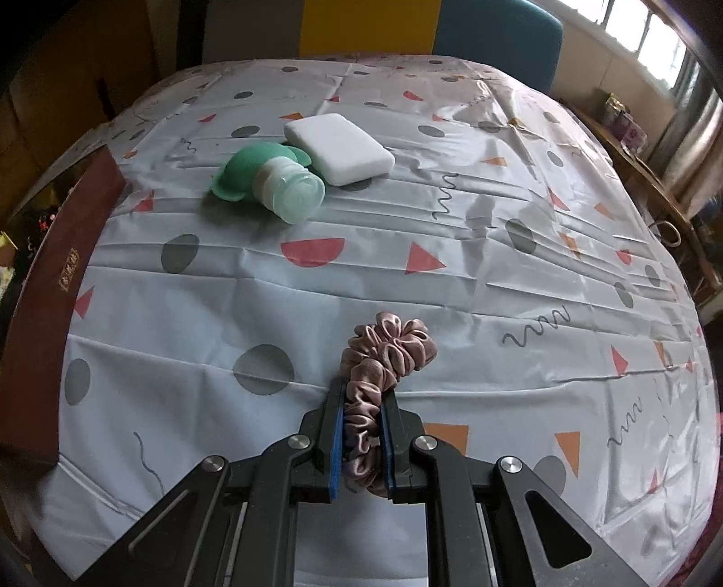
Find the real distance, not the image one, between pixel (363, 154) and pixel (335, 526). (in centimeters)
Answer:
23.5
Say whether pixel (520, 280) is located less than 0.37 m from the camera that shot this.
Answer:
Yes
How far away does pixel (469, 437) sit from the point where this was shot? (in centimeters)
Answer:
11.8
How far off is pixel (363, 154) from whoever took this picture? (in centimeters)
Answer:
19.7
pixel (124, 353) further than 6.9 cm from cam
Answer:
Yes
